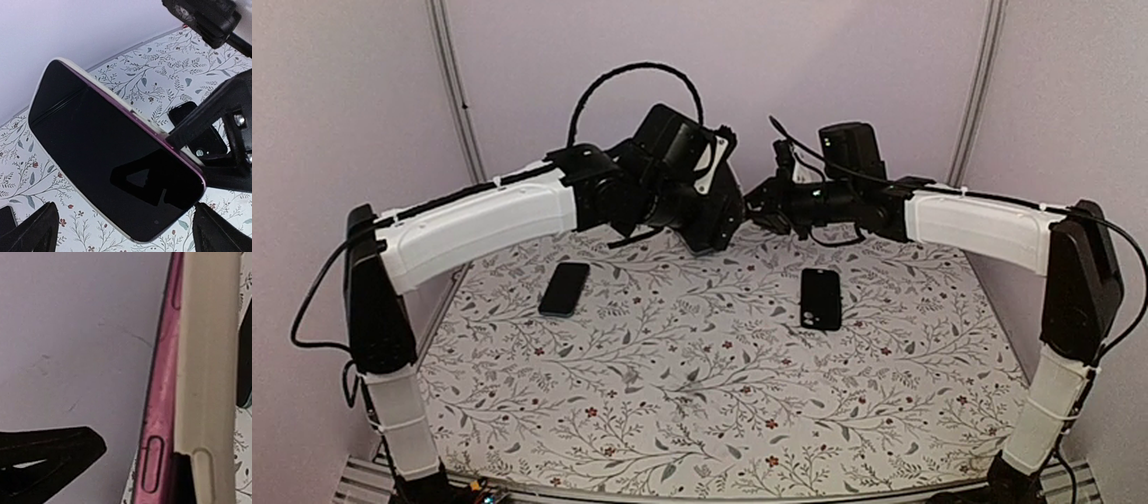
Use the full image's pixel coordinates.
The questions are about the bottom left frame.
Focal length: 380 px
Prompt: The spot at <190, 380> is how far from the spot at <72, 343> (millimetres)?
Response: 651 millimetres

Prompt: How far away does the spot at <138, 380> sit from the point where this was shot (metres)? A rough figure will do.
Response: 0.77 metres

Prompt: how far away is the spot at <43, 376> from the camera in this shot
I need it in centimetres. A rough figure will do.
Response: 71 centimetres

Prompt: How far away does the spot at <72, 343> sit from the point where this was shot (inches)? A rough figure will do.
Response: 28 inches

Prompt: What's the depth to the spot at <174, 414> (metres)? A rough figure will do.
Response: 0.07 metres

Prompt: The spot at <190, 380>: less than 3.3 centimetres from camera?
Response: nope

